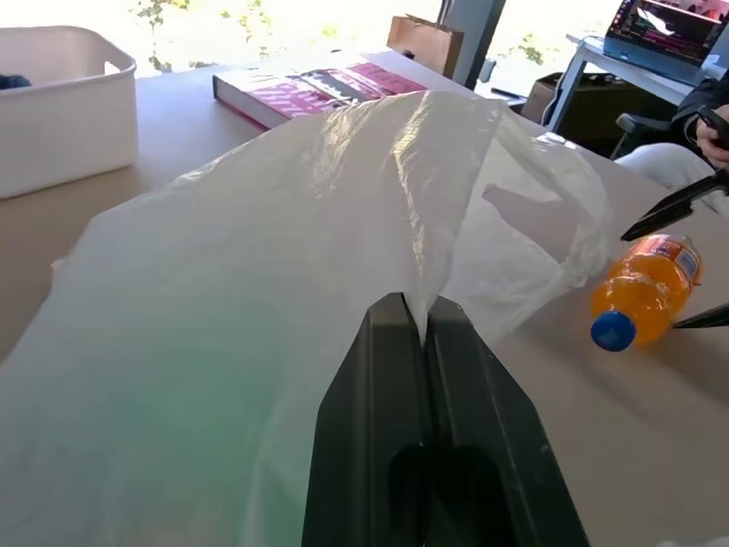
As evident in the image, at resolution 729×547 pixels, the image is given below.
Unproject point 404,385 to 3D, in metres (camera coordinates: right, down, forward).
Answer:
(0.006, 0.016, 0.064)

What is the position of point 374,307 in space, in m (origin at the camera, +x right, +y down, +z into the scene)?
(0.002, 0.006, 0.081)

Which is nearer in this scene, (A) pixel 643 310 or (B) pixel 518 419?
(B) pixel 518 419

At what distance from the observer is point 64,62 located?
0.404m

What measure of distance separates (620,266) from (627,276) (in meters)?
0.021

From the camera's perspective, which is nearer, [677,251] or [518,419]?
[518,419]

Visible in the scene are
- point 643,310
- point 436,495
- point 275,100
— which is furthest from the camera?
point 275,100

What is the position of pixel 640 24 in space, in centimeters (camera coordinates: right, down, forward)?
(79.1, -71.7, 127.1)

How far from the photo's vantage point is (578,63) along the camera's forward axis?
4.518 ft

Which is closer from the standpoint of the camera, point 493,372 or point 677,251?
point 493,372

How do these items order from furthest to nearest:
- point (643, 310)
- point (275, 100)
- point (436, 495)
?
1. point (275, 100)
2. point (643, 310)
3. point (436, 495)

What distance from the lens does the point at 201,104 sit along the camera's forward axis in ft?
1.740

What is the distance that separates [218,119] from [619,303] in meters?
0.446

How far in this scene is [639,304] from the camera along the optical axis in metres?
0.325

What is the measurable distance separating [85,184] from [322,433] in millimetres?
414

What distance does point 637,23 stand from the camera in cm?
127.6

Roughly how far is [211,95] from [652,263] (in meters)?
0.505

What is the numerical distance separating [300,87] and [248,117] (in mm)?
73

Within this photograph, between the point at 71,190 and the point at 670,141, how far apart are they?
116.8 cm

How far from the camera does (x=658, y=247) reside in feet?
1.178

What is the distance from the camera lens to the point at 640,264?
13.73 inches

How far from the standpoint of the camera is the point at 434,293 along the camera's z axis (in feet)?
0.272

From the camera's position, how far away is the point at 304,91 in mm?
538
